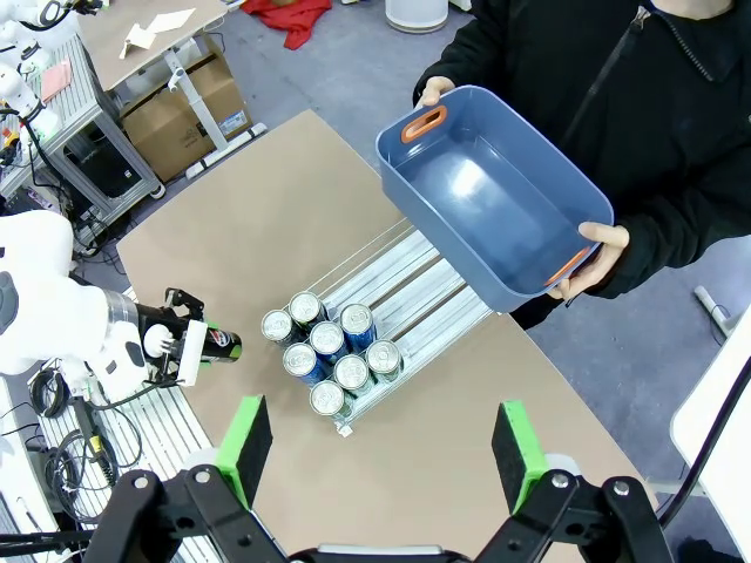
Which of the image's two halves, left or right, should you print if you want the blue bin located at (499, 199) out of the print? -> left
In standard image coordinates, is the x value of the blue bin located at (499, 199) less than half the image width? -> no
